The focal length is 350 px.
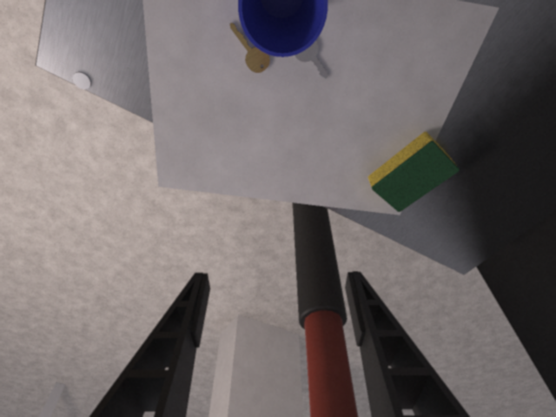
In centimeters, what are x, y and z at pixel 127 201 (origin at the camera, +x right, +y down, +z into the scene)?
(-72.0, -3.5, 165.4)

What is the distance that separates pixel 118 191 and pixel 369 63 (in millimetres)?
1507

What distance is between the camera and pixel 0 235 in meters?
1.795

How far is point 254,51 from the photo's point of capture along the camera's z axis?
1.186 feet

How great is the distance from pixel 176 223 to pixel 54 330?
1391mm

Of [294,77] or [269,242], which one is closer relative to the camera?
[294,77]

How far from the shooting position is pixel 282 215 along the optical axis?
67.42 inches

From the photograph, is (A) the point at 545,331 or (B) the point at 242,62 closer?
(B) the point at 242,62

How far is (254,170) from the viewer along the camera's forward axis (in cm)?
45.7

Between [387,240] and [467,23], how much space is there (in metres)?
1.558

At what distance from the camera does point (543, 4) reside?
338 millimetres

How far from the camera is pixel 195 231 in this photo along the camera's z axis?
1.777m

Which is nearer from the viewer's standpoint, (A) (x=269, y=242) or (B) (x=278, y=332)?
(A) (x=269, y=242)

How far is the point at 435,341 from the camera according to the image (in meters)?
2.439

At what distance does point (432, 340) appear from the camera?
243.2 cm

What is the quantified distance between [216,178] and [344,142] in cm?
17.3

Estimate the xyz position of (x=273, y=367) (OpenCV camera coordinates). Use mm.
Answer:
(-29, 958, 2091)
